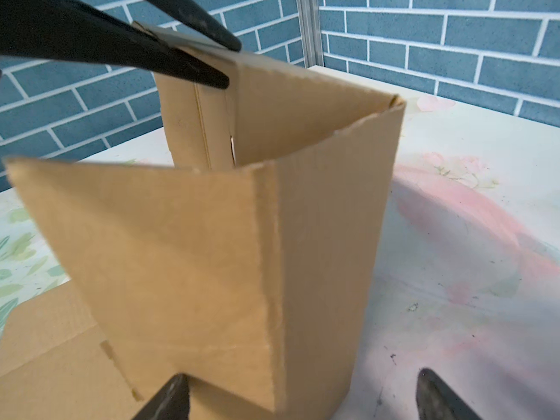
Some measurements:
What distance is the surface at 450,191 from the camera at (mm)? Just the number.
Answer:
269
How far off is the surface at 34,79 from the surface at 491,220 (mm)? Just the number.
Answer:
638
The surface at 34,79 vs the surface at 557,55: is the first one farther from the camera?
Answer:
Yep
